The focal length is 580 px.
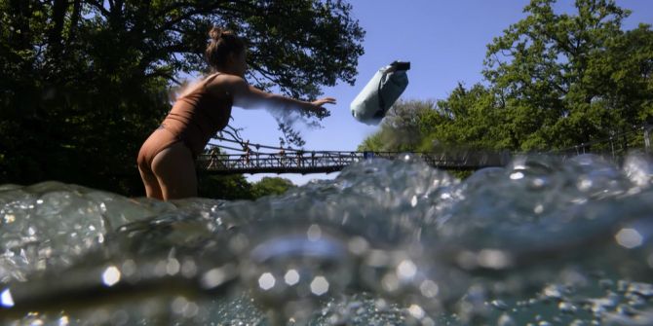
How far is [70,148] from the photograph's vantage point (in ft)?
41.2

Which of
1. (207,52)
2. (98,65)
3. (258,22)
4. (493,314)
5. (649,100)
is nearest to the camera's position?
(493,314)

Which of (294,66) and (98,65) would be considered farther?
(294,66)

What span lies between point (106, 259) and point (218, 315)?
7.6 inches

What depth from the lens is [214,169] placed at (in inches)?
534

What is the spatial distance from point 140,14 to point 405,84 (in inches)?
425

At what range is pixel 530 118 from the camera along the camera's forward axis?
23.1 metres

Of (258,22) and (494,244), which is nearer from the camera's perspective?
(494,244)

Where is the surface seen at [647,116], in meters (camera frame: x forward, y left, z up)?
(21.14, -11.73, 1.71)

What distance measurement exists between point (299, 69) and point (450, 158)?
489 inches

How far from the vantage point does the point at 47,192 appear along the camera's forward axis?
1.03 metres

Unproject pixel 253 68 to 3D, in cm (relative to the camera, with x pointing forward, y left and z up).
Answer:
(1420, 178, 232)

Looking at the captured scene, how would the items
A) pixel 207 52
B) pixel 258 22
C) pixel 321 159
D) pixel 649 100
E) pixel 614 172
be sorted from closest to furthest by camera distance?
1. pixel 614 172
2. pixel 207 52
3. pixel 321 159
4. pixel 258 22
5. pixel 649 100

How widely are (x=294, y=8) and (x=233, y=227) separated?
14.2m

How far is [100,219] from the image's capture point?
944 mm

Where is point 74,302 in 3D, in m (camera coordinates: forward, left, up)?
(0.74, 0.32, -0.18)

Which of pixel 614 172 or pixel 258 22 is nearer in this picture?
pixel 614 172

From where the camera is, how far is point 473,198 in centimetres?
75

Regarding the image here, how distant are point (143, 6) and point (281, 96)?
38.7ft

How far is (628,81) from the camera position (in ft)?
73.0

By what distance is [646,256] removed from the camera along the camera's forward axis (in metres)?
0.53

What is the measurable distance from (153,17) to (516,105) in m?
16.3

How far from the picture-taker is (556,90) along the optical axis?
24.0 metres
